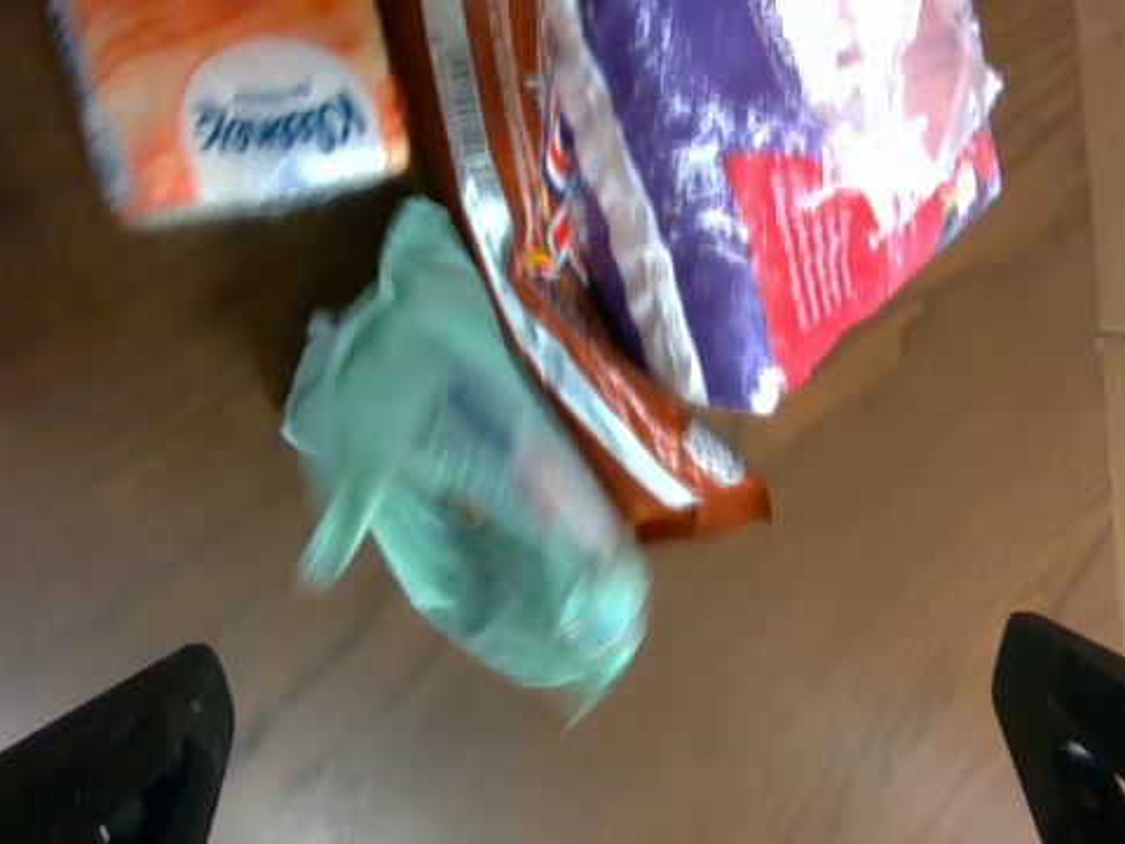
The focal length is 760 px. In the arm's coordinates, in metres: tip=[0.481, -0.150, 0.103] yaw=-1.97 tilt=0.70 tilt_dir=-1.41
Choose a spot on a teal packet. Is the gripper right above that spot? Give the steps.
Teal packet: at (444, 467)
Spot straight below the gripper: (336, 535)
Gap right in the image ~ 0.008 m
Gap up in the image ~ 0.021 m
Image right, in the arm's axes = (cos(yaw), sin(yaw)) = (cos(-1.97), sin(-1.97)) = (-0.389, -0.921)
Image up, in the arm's axes = (-sin(yaw), cos(yaw)) = (0.921, -0.389)
Move = gap right * image right + gap up * image up = 0.008 * (-0.389, -0.921) + 0.021 * (0.921, -0.389) = (0.016, -0.016) m
Target = tip + move = (0.481, -0.150) + (0.016, -0.016) = (0.497, -0.166) m
Distance to move = sqrt(0.016**2 + (-0.016)**2) = 0.023 m
Lined up (within 0.02 m)? 0.023 >= 0.02, so no
